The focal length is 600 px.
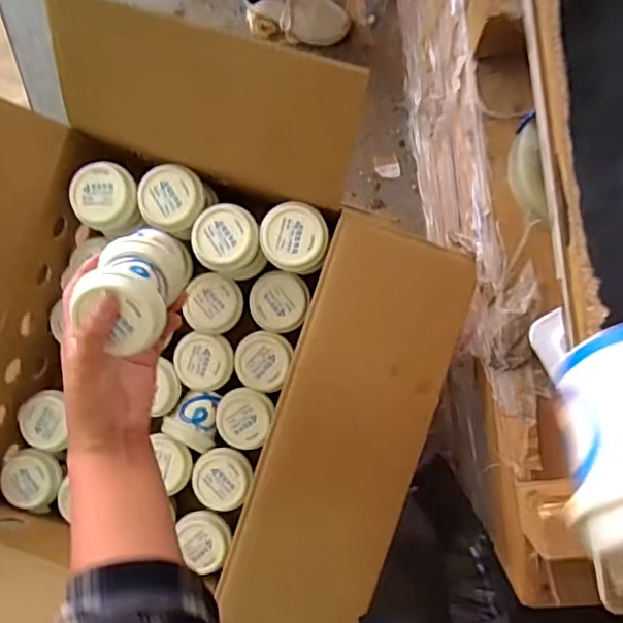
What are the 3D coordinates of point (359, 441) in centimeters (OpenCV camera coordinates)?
(5.0, 13.7, 62.9)

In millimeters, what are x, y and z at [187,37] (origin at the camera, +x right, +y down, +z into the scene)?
(-110, -243, 532)

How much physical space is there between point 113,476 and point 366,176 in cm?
95.1

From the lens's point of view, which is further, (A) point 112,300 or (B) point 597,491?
(A) point 112,300

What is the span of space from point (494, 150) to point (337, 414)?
307 millimetres

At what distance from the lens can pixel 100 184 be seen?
2.072 ft

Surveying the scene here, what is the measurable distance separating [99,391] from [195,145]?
282 mm

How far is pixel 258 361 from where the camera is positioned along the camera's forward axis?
27.32 inches

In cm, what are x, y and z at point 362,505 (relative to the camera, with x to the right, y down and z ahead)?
(5.4, 20.4, 62.9)

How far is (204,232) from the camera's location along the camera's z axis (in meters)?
0.627

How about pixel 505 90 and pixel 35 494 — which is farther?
pixel 35 494

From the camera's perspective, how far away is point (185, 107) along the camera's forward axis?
1.914 ft

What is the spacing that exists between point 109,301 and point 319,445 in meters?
0.282

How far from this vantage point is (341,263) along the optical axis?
607 mm

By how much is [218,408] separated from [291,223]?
242 millimetres

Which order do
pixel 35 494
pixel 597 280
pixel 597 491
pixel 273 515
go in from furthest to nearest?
pixel 35 494, pixel 273 515, pixel 597 280, pixel 597 491

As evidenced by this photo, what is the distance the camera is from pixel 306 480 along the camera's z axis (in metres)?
0.624

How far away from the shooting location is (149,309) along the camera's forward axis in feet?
1.490

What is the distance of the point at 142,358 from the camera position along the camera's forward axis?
0.512m

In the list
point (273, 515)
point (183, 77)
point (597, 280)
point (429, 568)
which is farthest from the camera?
point (429, 568)

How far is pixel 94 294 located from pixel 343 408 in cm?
29.4

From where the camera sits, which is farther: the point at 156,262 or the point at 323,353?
the point at 323,353

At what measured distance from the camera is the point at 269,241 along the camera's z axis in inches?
24.53
